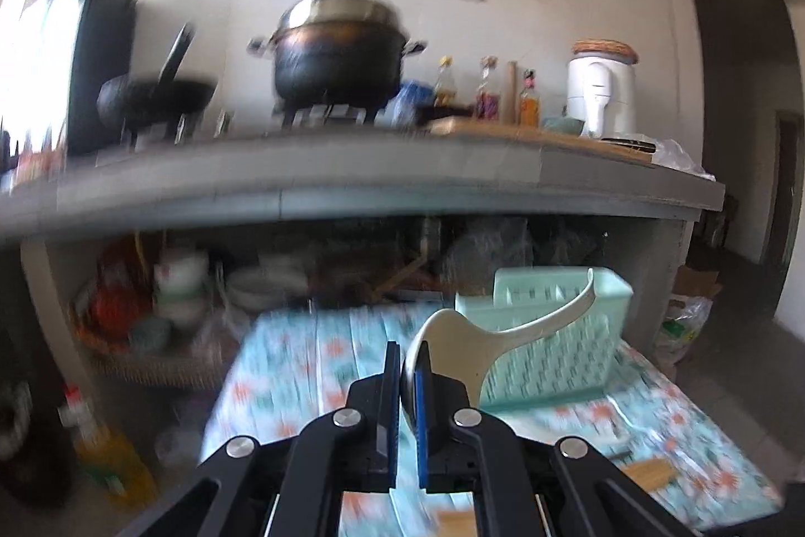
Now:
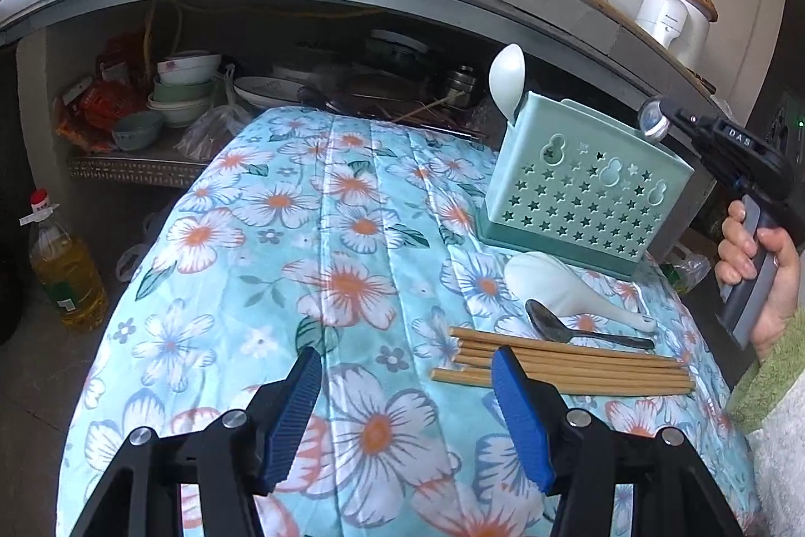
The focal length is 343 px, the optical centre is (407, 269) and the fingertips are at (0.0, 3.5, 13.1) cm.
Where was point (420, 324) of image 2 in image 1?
[407, 510]
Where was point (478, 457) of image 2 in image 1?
out of view
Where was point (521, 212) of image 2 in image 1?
[482, 393]
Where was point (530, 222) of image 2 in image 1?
[493, 396]
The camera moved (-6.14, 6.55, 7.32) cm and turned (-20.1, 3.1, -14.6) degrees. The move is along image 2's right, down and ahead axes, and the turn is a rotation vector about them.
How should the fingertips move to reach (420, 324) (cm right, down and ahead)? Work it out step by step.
In image 1: (407, 510)
Lens distortion: too large to triangulate
Depth by eye ~ 20.7 cm
Right of the camera = (x - centre x) * depth / focal length = (420 - 407) * 20.7 / 343 = 0.8 cm
Down from the camera = (y - centre y) * depth / focal length = (324 - 269) * 20.7 / 343 = 3.3 cm
Offset = (right, down, depth) - fingertips = (0.8, 3.3, 20.7) - (0.0, 3.5, 13.1) = (0.8, -0.2, 7.6) cm
Between the fingers? no
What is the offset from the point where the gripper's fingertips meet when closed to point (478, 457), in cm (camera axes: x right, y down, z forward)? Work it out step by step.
In image 1: out of view, so can't triangulate
Depth by eye ~ 14.2 cm
Right of the camera ~ 3.3 cm
Down from the camera ~ 8.9 cm
Offset = (right, down, depth) - fingertips = (3.3, 8.9, 14.2) - (0.0, 3.5, 13.1) = (3.3, 5.4, 1.1) cm
Between the fingers? no
